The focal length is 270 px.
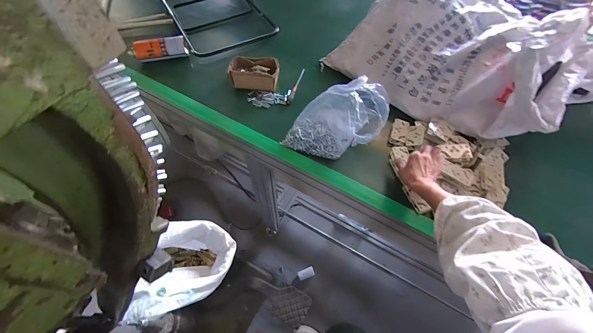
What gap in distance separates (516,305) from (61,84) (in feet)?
1.200

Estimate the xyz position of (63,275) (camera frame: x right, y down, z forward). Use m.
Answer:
(-0.141, 0.066, 0.161)

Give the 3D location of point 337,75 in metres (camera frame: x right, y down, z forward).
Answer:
(0.137, -0.303, 0.890)

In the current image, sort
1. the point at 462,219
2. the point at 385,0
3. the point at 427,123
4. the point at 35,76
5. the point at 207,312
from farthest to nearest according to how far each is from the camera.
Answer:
the point at 207,312
the point at 385,0
the point at 427,123
the point at 462,219
the point at 35,76

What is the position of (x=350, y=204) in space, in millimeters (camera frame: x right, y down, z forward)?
(148, 104, 725)

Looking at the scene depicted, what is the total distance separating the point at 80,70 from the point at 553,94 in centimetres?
99.4

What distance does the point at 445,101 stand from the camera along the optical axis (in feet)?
2.465

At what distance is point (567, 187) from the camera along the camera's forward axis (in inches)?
33.66

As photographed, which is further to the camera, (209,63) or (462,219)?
(209,63)

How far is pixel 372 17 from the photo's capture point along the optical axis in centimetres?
89.8

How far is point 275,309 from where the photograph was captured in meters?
1.137

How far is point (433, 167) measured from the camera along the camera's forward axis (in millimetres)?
593

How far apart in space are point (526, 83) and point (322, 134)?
20.06 inches

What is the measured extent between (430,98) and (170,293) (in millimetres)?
797

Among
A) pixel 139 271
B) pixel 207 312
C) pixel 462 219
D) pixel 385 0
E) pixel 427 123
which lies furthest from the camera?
pixel 207 312

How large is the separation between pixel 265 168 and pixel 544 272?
0.702 meters

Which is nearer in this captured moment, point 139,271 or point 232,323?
point 139,271

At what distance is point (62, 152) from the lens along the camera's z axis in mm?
163

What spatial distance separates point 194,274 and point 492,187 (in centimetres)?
71.2

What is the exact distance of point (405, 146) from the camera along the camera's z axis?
2.407 ft

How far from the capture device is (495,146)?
2.400ft

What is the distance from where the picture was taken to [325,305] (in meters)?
1.330
